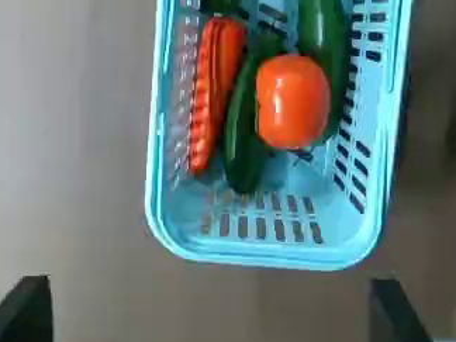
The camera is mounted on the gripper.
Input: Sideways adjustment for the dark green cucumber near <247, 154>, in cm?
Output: Right by 1.0 centimeters
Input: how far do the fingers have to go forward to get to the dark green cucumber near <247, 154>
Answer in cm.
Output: Approximately 39.0 centimeters
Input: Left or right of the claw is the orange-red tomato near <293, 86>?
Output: Right
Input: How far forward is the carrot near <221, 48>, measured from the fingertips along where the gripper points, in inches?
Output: Approximately 15.4 inches
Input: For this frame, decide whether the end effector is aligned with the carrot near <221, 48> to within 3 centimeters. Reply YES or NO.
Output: NO
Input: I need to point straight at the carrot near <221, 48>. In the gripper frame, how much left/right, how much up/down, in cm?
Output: Left by 1.5 centimeters, up by 5.3 centimeters
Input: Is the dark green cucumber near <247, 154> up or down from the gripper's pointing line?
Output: Down
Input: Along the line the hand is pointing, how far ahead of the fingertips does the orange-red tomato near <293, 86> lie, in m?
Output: Approximately 0.331 meters
